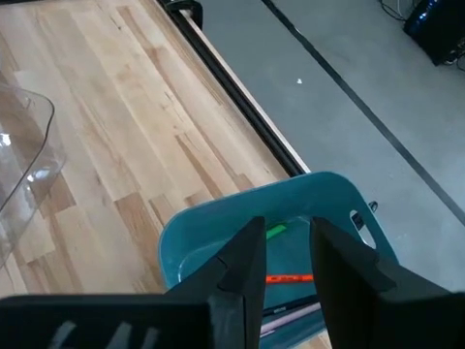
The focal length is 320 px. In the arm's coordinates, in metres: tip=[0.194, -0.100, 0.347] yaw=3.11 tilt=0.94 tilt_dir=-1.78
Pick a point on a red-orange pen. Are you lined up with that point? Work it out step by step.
Red-orange pen: pixel (299, 277)
Spot straight below the gripper: (207, 333)
Error right in the picture ≈ 0.133 m
Error up in the picture ≈ 0.080 m
Picture right, in the arm's axes = (cos(yaw), sin(yaw)) = (cos(3.11), sin(3.11)) = (-1.000, 0.032)
Picture up, in the arm's axes = (-sin(yaw), cos(yaw)) = (-0.032, -1.000)
Move = error right × picture right + error up × picture up = 0.133 × (-1.000, 0.032) + 0.080 × (-0.032, -1.000) = (-0.136, -0.076) m
Target = tip + move = (0.194, -0.100) + (-0.136, -0.076) = (0.058, -0.176) m
Distance to move = √((-0.136)² + (-0.076)²) = 0.156 m
Lined up (within 0.02 m)? 0.156 ≥ 0.02, so no
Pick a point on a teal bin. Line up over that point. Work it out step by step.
Teal bin: pixel (319, 194)
Spot straight below the gripper: (207, 333)
Error right in the picture ≈ 0.143 m
Error up in the picture ≈ 0.185 m
Picture right, in the arm's axes = (cos(yaw), sin(yaw)) = (cos(3.11), sin(3.11)) = (-1.000, 0.032)
Picture up, in the arm's axes = (-sin(yaw), cos(yaw)) = (-0.032, -1.000)
Move = error right × picture right + error up × picture up = 0.143 × (-1.000, 0.032) + 0.185 × (-0.032, -1.000) = (-0.149, -0.180) m
Target = tip + move = (0.194, -0.100) + (-0.149, -0.180) = (0.045, -0.280) m
Distance to move = √((-0.149)² + (-0.180)²) = 0.234 m
Lined up before the move (within 0.02 m)? 0.234 ≥ 0.02, so no
